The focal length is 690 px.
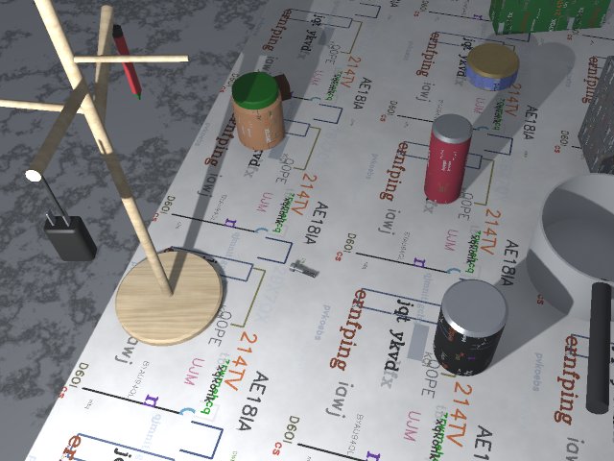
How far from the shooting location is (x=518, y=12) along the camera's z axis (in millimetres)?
1150

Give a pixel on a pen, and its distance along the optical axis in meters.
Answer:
(127, 65), 0.719 meters

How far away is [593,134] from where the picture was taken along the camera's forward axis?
3.199 feet

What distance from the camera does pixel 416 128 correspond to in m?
1.07

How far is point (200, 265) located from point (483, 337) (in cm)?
38.5

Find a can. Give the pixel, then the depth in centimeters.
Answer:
(469, 327), 73.9 centimeters

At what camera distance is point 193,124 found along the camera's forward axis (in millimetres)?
2120

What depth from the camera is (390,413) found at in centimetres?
80.1

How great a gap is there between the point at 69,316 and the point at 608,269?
1.32 m

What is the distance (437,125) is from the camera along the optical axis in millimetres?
884

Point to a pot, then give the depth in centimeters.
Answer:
[604, 246], 91.5 centimeters

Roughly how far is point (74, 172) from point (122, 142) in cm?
16.5

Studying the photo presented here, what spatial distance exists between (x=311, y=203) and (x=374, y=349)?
246 mm

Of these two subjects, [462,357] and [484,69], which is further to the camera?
[484,69]

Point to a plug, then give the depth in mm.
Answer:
(70, 237), 595 mm

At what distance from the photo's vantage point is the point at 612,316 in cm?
83.9

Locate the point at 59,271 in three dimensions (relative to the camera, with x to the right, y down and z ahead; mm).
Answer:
(-644, 106, 1830)

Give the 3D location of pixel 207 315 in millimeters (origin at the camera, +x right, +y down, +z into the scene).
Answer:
(-125, 107, 877)

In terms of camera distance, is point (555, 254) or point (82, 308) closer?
point (555, 254)

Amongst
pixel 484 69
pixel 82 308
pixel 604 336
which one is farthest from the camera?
pixel 82 308

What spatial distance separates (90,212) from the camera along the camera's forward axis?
1.94 metres
